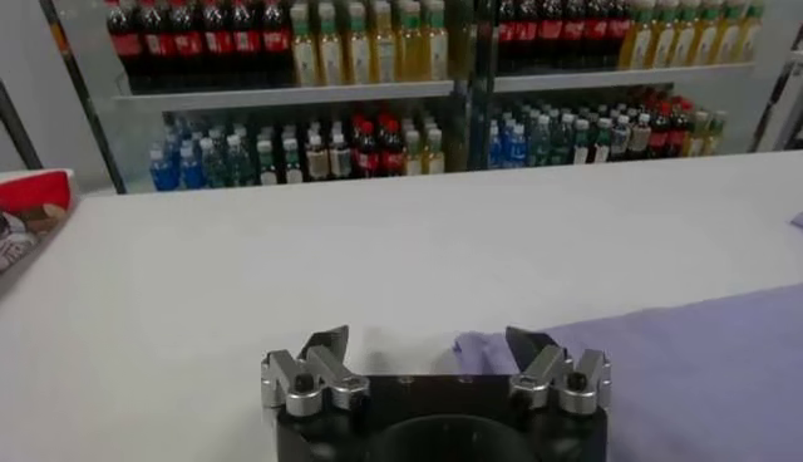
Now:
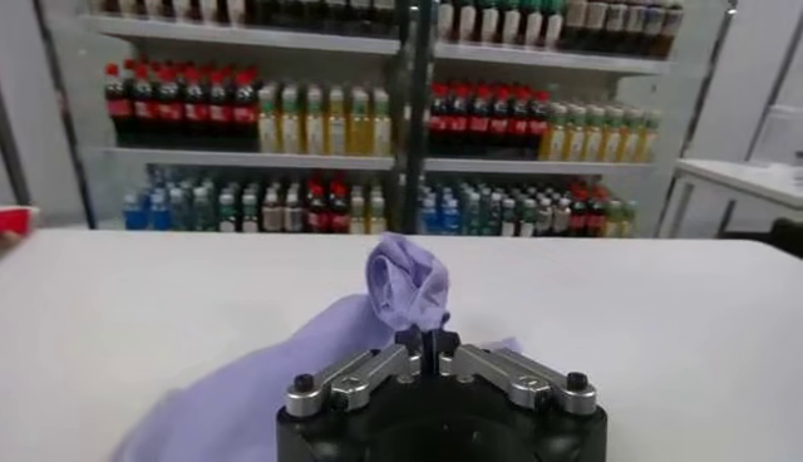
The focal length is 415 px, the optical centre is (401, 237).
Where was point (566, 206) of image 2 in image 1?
[646, 123]
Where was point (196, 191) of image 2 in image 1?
[228, 140]
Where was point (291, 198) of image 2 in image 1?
[337, 139]
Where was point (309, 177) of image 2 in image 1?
[352, 112]
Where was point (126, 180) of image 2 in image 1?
[144, 134]
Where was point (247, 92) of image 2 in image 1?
[277, 11]
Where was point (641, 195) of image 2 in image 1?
[736, 102]
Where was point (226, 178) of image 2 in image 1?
[258, 123]
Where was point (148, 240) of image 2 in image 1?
[235, 201]
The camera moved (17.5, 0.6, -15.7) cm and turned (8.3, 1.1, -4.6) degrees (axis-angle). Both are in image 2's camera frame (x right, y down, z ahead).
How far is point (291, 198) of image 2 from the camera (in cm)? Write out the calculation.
Match in image 1: (337, 139)
Lens distortion: small
Corrected for the turn = (337, 139) rotated by (-8.3, -1.1, 4.6) degrees = (336, 196)
Shift in x = 336 − 291 = 45 px
Pixels from centre = 336 − 401 = -65 px
Depth = (focal length × move right − pixels from centre × move ahead) ÷ shift = (415 × 17.5 − (-65) × (-15.7)) ÷ 45 = (7262.5 − 1020.5) ÷ 45 = 6242 ÷ 45 = 138.7 cm
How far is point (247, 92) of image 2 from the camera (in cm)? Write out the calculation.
Match in image 1: (277, 11)
Lens distortion: small
Corrected for the turn = (277, 11) rotated by (-8.3, -1.1, 4.6) degrees = (292, 74)
Shift in x = 292 − 247 = 45 px
Pixels from centre = 292 − 401 = -109 px
Depth = (focal length × move right − pixels from centre × move ahead) ÷ shift = (415 × 17.5 − (-109) × (-15.7)) ÷ 45 = (7262.5 − 1711.3) ÷ 45 = 5551.2 ÷ 45 = 123.4 cm
